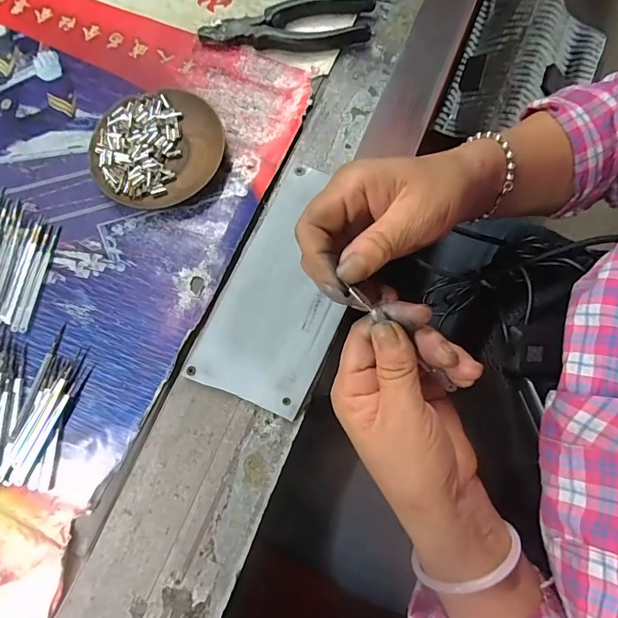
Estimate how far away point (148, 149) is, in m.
0.368
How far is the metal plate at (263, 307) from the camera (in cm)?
34.4
